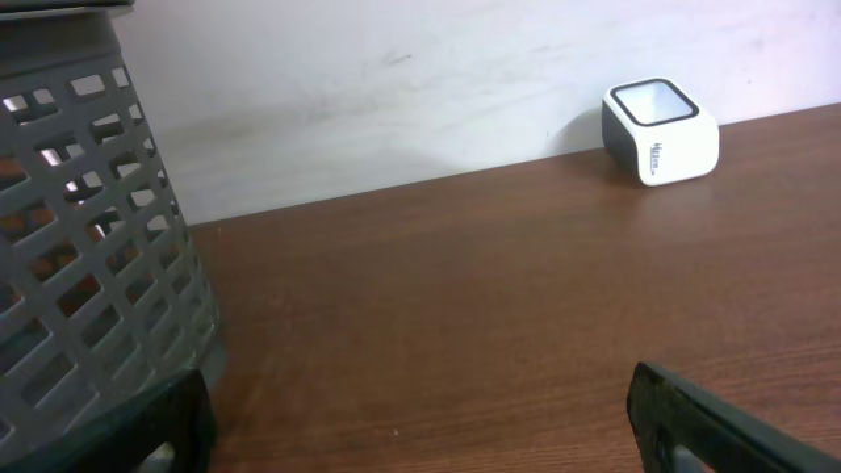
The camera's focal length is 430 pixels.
Teleop check — nudging the hand 300mm forward, would it still be short of the grey basket at (109, 309)? Write 1 for yes and 0 for no.

0

left or right of the gripper, the grey basket at (109, 309)?

Left, that's it.

